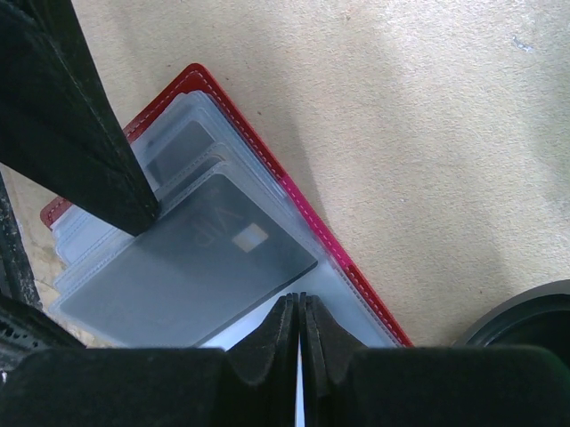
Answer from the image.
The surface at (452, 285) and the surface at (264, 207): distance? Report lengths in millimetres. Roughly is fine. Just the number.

75

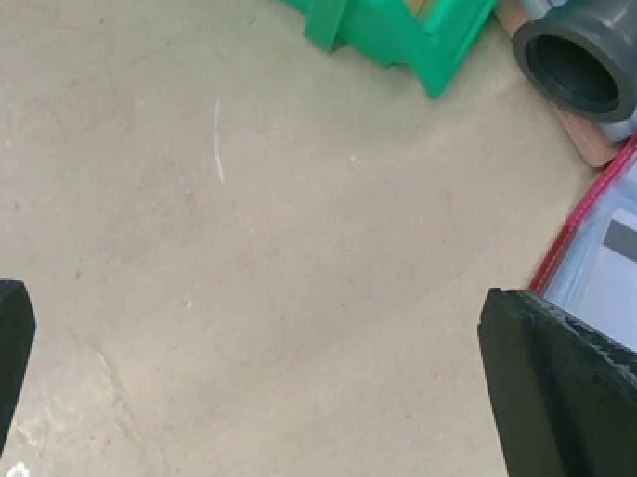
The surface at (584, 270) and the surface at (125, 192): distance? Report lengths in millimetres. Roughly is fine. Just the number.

194

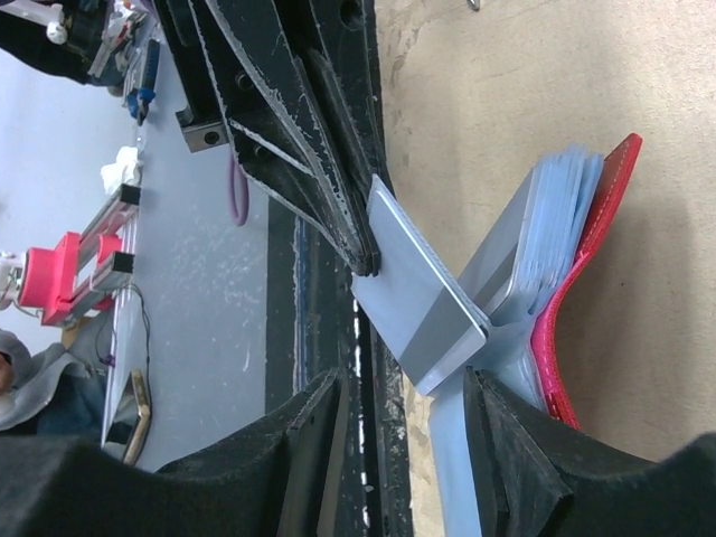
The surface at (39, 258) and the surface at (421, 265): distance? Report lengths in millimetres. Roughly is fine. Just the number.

1002

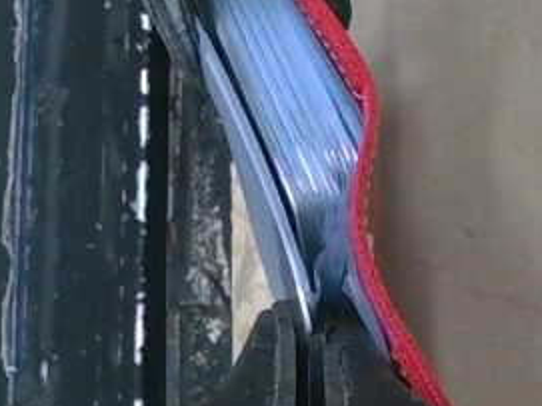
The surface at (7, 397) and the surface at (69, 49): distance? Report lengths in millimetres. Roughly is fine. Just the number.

127

